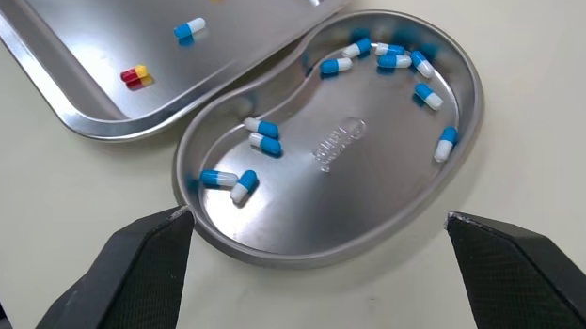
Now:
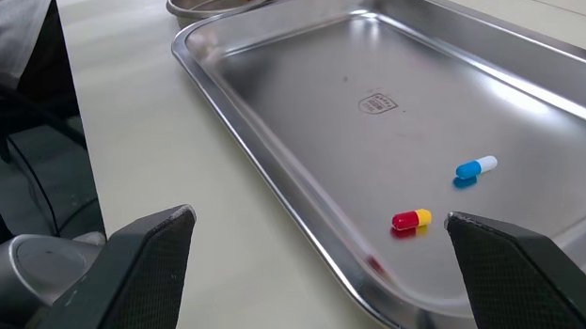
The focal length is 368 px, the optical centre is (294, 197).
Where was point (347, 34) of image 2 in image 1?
out of view
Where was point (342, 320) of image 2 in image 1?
[90, 144]
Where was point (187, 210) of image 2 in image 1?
on the gripper
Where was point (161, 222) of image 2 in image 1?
on the gripper
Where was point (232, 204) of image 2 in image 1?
[17, 84]
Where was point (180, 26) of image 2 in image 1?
out of view
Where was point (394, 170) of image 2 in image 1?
[141, 39]
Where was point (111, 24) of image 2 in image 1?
out of view
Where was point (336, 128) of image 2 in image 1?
[101, 9]
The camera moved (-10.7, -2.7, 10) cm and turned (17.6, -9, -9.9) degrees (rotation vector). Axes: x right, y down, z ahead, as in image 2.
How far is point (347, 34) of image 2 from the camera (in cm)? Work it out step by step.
Same point in image 1: out of view, so can't triangulate
Estimated depth: about 32.1 cm
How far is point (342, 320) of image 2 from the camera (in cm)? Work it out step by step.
Same point in image 1: (90, 144)
Lens distortion: small
Without the rotation = (90, 144) rotated by (-17.6, 9, 9.9) degrees = (163, 230)
Disparity in x = 163 - 342 = -179 px
Pixels from centre = 163 - 294 = -131 px
Depth = (focal length * move right - pixels from centre * move ahead) / disparity = (368 * (-10.7) - (-131) * 10) / (-179) = (-3937.6 - (-1310)) / (-179) = -2627.6 / (-179) = 14.7 cm
